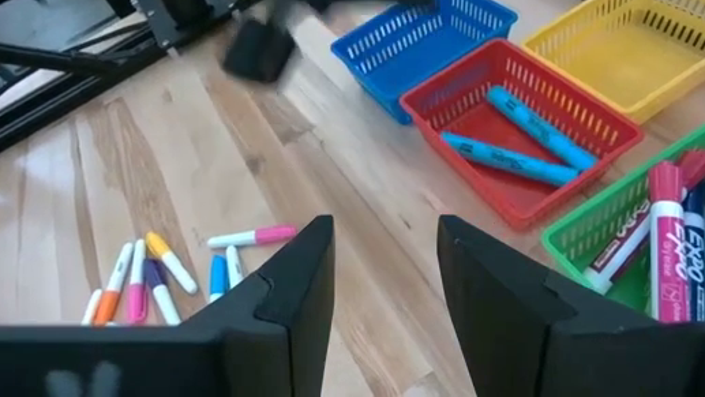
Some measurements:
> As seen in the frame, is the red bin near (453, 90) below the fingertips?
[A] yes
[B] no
B
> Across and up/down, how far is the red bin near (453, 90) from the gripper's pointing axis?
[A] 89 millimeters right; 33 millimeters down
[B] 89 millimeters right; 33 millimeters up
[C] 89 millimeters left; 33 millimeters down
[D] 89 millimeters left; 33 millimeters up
A
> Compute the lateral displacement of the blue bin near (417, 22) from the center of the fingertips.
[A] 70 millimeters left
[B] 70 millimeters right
B
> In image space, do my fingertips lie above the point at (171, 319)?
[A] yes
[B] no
A
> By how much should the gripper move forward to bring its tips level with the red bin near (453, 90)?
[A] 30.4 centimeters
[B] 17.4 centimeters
A
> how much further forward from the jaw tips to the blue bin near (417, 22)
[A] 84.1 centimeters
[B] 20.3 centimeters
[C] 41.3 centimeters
C
